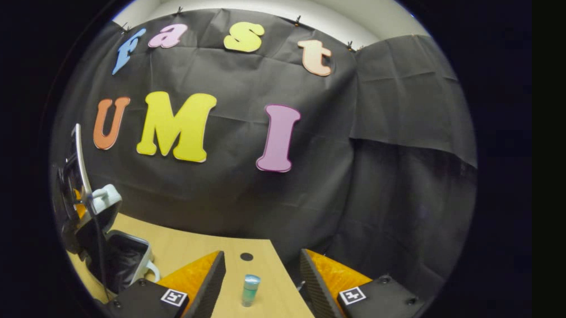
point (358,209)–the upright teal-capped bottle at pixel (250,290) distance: 0.759 metres
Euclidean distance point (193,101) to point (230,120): 0.189 metres
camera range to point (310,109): 0.832 metres
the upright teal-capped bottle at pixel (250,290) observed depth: 0.328 metres
